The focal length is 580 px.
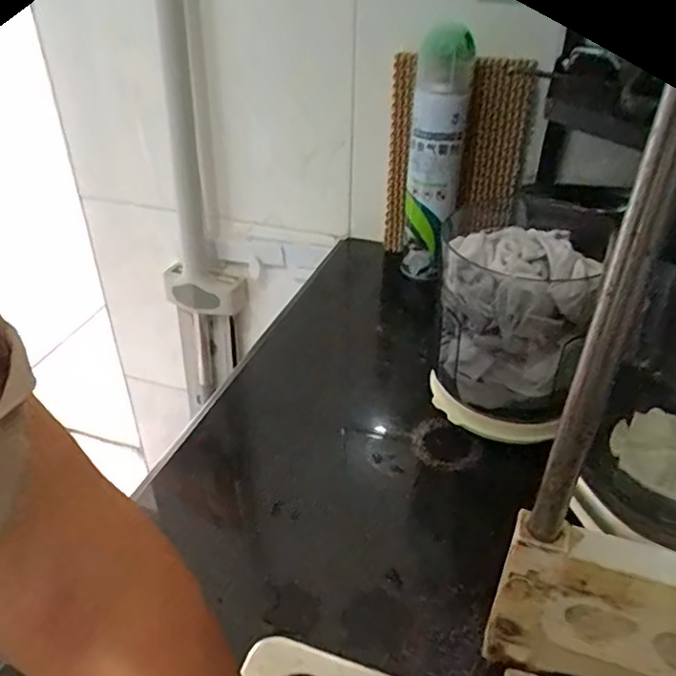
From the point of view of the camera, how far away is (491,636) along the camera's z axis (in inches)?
14.05

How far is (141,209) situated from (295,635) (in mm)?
737

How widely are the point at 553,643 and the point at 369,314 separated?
1.927 feet

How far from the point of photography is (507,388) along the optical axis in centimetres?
48.4

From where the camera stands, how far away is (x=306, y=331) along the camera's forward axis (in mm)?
957

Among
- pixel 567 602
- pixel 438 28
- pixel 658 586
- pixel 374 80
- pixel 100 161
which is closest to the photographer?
pixel 658 586

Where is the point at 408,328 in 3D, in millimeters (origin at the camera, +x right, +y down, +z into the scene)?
(101, -13, 824)

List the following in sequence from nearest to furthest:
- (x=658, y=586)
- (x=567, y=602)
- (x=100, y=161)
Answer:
(x=658, y=586) < (x=567, y=602) < (x=100, y=161)

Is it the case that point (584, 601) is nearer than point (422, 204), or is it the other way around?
point (584, 601)

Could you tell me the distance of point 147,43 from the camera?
0.746 meters

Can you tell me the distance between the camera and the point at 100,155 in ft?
3.041

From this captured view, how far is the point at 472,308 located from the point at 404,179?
12.57 inches

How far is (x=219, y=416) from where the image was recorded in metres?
1.041

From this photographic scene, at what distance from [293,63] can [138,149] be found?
271mm

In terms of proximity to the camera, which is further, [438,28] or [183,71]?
[183,71]

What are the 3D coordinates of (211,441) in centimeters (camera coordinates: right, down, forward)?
(-23.0, 18.8, 104.4)

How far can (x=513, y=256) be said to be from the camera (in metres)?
0.440

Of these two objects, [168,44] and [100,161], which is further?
[100,161]

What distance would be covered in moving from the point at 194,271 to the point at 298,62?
35.6 cm

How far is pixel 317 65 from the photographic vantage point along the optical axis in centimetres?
74.6

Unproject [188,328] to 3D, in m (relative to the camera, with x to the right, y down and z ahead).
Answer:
(-0.265, -0.016, 1.021)

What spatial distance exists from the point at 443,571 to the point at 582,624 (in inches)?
4.63

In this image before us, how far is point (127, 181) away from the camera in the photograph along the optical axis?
91.6 cm
